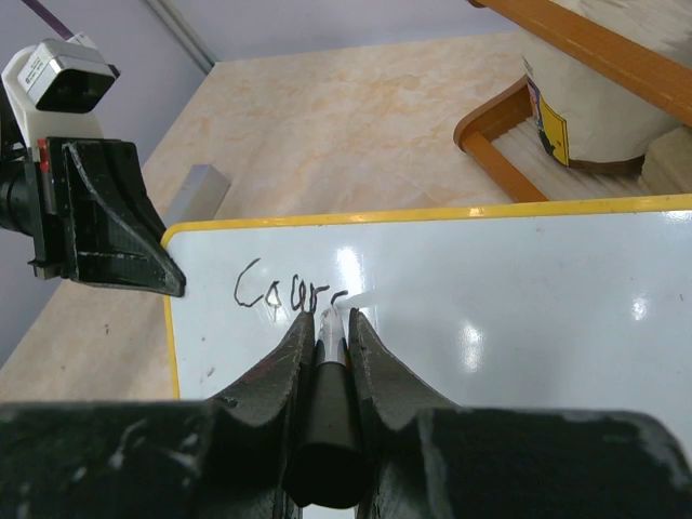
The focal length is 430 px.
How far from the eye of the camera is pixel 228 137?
0.666 m

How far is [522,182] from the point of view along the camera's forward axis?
369 millimetres

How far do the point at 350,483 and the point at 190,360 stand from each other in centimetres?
25.8

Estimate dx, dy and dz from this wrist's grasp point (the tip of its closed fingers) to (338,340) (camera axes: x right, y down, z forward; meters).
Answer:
(0.002, 0.003, -0.019)

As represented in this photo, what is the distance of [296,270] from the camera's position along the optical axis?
24.4cm

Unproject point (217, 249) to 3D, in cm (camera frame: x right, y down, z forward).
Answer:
(-8.3, -0.9, 27.6)

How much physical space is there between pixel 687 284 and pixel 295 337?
0.143 metres

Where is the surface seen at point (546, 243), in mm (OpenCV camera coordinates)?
(83, -8, 174)

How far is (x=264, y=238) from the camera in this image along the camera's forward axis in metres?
0.254

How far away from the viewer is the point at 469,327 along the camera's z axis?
0.196 m

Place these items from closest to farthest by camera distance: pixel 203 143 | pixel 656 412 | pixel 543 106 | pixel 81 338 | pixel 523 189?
pixel 656 412
pixel 543 106
pixel 523 189
pixel 81 338
pixel 203 143

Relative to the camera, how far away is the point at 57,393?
54.8 centimetres

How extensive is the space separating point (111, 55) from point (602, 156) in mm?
767

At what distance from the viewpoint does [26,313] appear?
679mm

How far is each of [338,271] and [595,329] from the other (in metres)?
0.122

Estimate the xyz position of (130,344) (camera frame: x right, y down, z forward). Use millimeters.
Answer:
(-272, 103, 531)

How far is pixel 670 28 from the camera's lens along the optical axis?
0.247 meters

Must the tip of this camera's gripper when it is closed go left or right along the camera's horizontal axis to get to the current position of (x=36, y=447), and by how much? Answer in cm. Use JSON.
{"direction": "left", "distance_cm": 2.0}

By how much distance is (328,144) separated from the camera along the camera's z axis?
550mm

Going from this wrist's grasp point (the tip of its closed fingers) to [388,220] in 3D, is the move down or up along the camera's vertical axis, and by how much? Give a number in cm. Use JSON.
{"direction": "up", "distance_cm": 4.1}

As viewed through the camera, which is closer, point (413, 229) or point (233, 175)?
point (413, 229)

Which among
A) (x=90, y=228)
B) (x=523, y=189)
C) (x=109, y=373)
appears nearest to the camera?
(x=90, y=228)

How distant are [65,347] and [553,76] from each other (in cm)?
66.3

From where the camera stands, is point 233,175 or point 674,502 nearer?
point 674,502

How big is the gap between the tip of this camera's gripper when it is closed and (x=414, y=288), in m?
0.070

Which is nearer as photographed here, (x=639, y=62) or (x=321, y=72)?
(x=639, y=62)

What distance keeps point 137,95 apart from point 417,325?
77.0 cm
